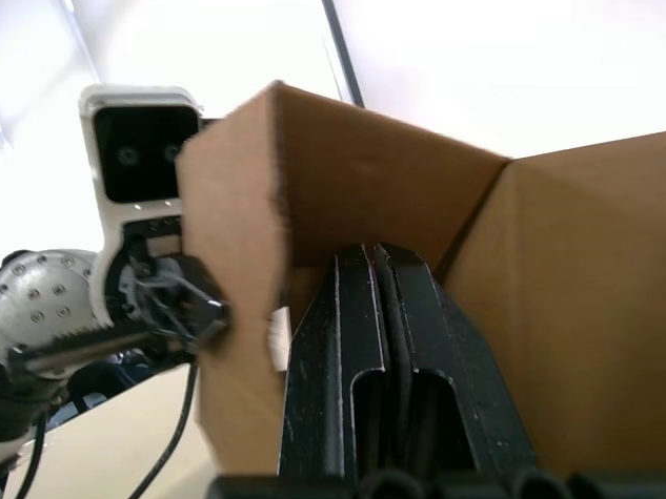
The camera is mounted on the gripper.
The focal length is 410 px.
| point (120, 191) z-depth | 16.8 cm |
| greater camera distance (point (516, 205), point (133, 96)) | Point (133, 96) |
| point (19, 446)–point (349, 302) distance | 29.5 cm |
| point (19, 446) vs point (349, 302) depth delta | 18.5 cm |
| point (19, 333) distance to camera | 21.4 cm |
